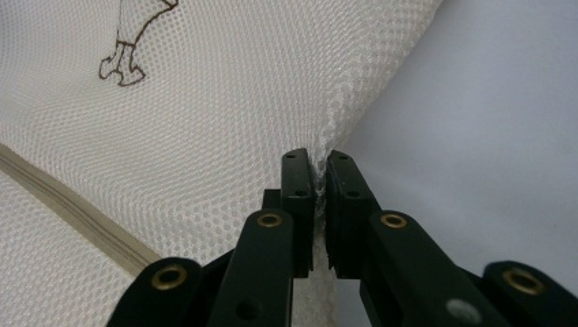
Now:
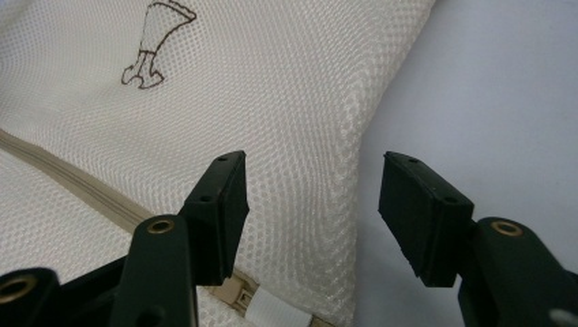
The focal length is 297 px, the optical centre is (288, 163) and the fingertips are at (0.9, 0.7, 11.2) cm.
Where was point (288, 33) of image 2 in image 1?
[276, 27]
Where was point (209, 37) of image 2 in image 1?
[192, 27]
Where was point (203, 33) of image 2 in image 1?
[186, 22]
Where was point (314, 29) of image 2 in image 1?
[304, 26]
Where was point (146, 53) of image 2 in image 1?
[124, 45]
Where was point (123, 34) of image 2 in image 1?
[97, 20]
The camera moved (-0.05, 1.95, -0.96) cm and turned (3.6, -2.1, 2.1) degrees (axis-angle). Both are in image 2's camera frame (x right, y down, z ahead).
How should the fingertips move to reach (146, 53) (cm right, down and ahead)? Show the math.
Match in image 1: (124, 45)
Lens distortion: small
Without the rotation = (124, 45) rotated by (-3.6, 2.1, -2.1) degrees = (138, 74)
Parallax in y = 74 − 53 = 21 px
Pixels from centre = 74 − 163 = -89 px
Depth = (focal length × move down − pixels from centre × move ahead) ÷ parallax = (297 × 1.95 − (-89) × (-0.96)) ÷ 21 = (579.15 − 85.44) ÷ 21 = 493.71 ÷ 21 = 23.5 cm
Right of the camera = (x − centre x) × depth ÷ focal length = (146 − 288) × 23.5 ÷ 297 = -11.2 cm
Down from the camera = (y − centre y) × depth ÷ focal length = (53 − 163) × 23.5 ÷ 297 = -8.7 cm
From the fingertips = (right, down, depth) − fingertips = (-11.2, -8.7, 23.5) − (0.9, 0.7, 11.2) = (-12.1, -9.4, 12.3) cm
Between the fingers? no
